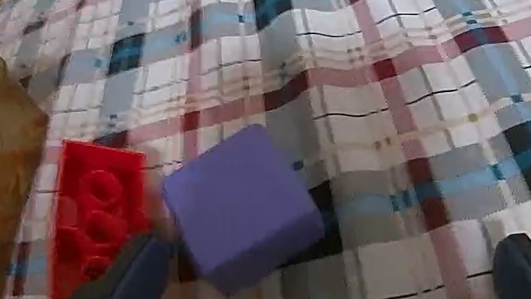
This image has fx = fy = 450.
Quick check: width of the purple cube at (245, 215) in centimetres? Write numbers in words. Four centimetres
